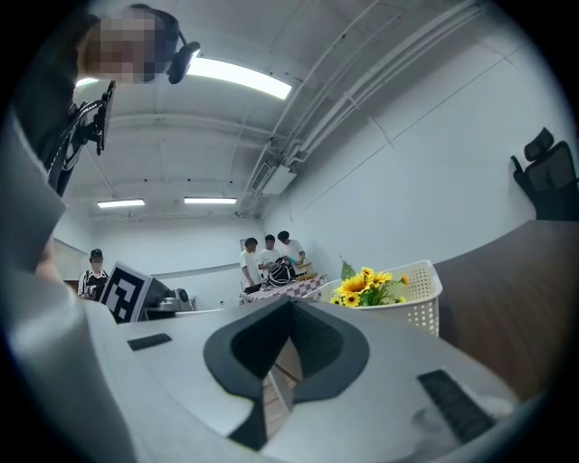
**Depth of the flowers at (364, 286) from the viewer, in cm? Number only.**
29

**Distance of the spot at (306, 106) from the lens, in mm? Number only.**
1965

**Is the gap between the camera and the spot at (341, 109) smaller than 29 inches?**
no

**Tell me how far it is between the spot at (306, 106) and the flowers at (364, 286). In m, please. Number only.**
2.87

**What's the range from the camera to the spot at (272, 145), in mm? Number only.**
1908

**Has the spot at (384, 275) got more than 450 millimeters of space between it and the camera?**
no

